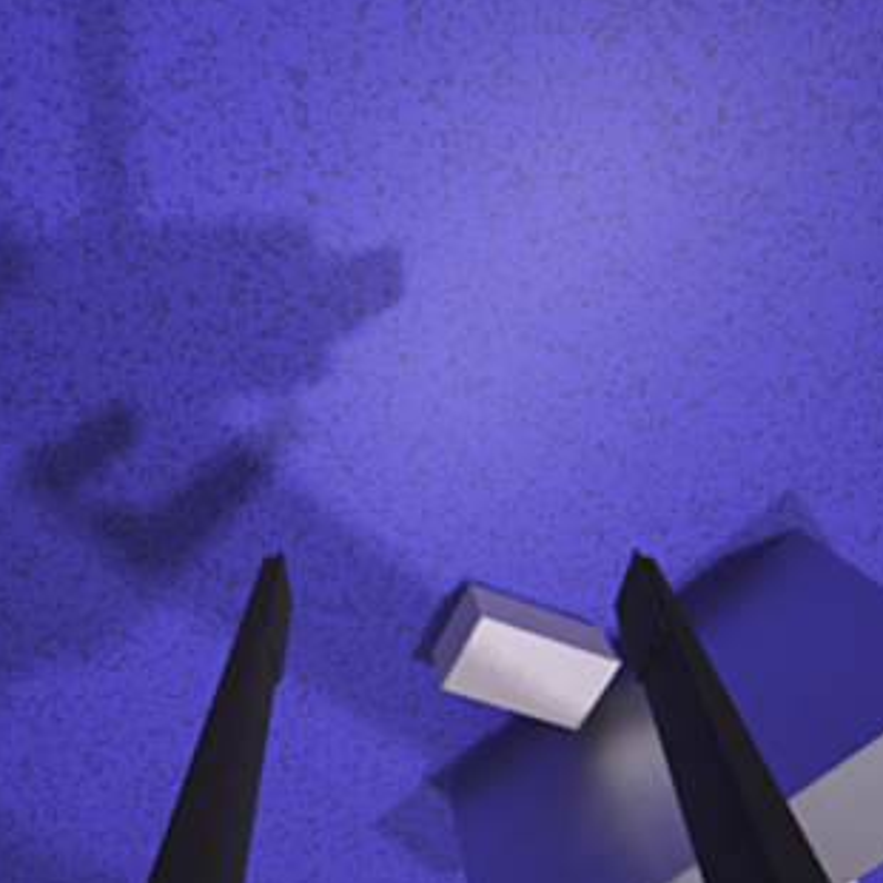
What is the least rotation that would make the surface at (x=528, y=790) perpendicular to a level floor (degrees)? Around 0 deg.
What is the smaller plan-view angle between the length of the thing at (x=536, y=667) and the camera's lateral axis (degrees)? Around 26 deg.
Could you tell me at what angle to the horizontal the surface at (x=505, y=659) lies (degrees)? Around 0 deg.
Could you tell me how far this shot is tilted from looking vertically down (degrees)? Around 24 deg.
